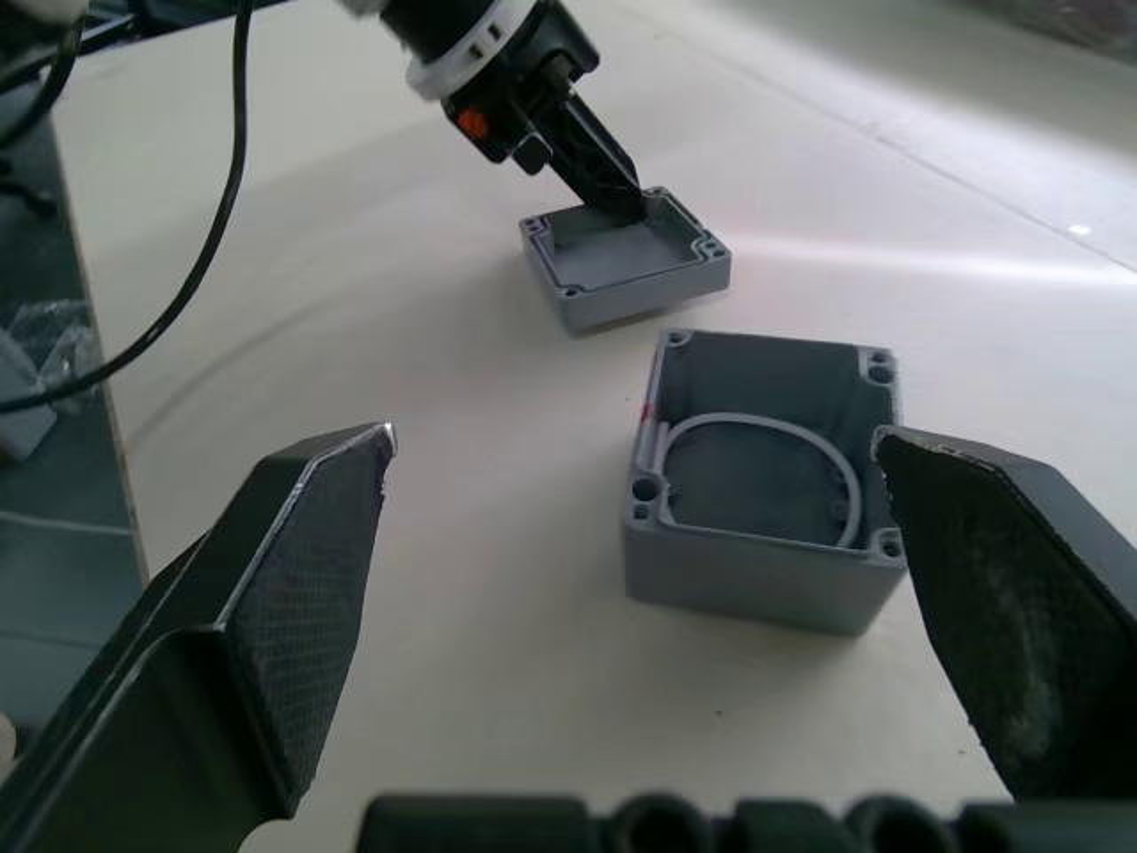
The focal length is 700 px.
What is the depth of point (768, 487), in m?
0.22
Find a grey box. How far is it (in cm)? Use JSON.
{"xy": [739, 555], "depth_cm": 17.4}
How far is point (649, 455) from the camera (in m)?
0.20
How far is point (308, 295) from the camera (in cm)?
32.0
